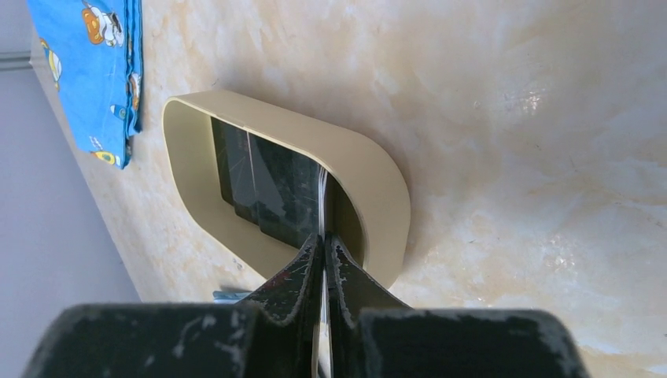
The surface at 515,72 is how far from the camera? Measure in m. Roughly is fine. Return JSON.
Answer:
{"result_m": 0.12}
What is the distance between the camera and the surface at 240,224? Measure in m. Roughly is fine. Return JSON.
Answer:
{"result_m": 0.26}
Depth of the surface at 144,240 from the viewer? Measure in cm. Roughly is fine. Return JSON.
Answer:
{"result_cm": 60}
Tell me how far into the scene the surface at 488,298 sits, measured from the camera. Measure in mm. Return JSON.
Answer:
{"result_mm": 160}
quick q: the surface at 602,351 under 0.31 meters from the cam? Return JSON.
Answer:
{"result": true}
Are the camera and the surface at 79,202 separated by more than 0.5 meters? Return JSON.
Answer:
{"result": true}
